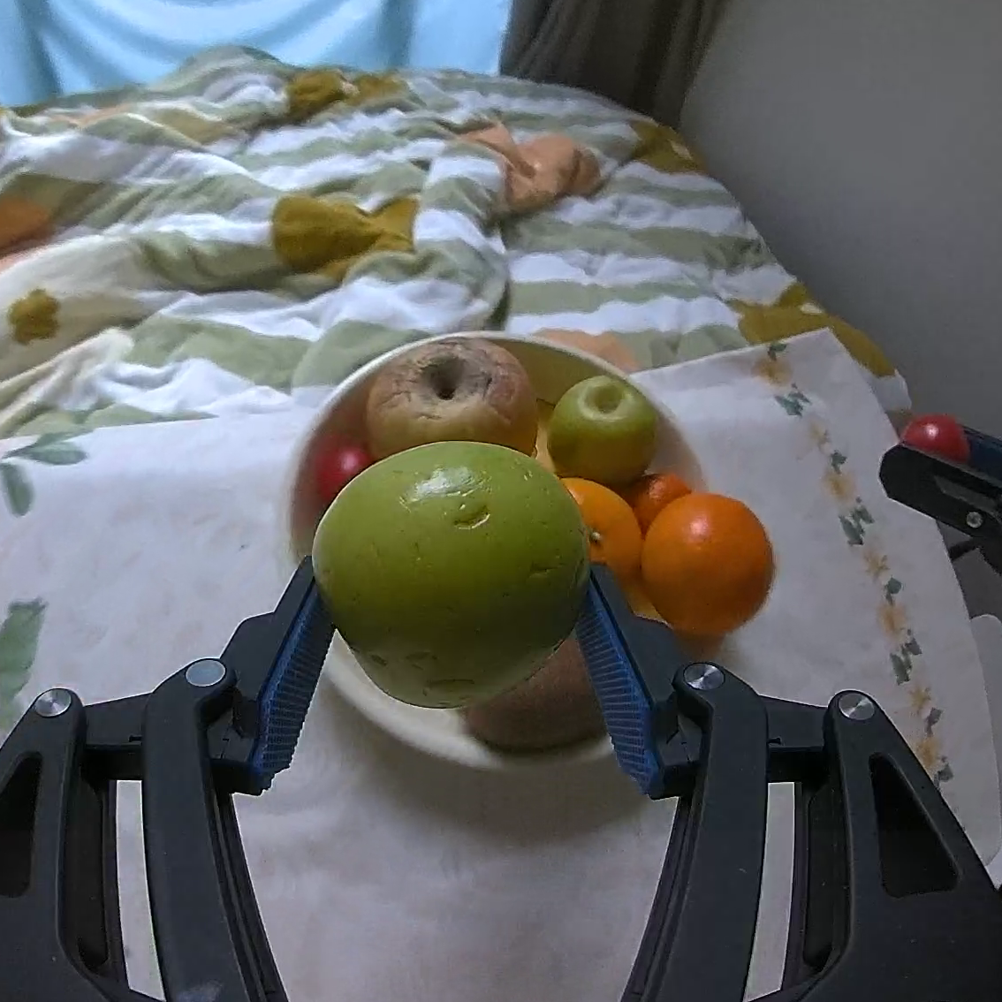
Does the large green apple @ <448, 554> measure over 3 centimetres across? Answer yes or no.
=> yes
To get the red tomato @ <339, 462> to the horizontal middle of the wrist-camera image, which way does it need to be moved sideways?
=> right
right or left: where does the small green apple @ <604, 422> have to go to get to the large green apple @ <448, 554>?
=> left
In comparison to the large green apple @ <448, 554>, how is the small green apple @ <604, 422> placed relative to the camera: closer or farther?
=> farther
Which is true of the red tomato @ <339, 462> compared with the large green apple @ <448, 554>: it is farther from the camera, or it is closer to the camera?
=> farther
